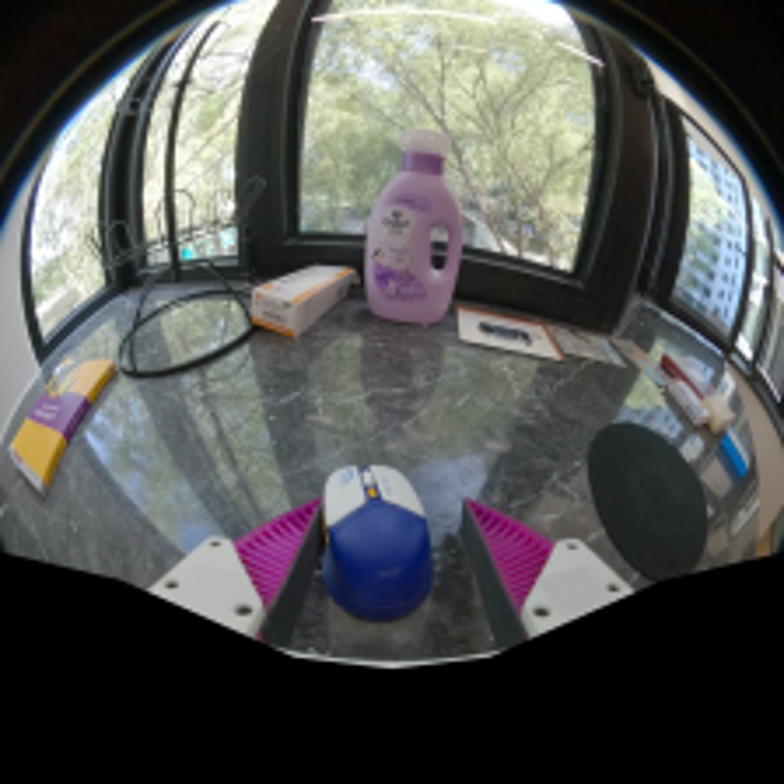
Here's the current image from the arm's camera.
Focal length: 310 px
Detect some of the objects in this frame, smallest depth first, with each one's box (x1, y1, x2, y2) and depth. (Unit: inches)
white and orange box: [252, 266, 357, 336]; 13.6 in
purple detergent bottle: [364, 130, 462, 326]; 15.3 in
white card: [458, 308, 564, 360]; 17.1 in

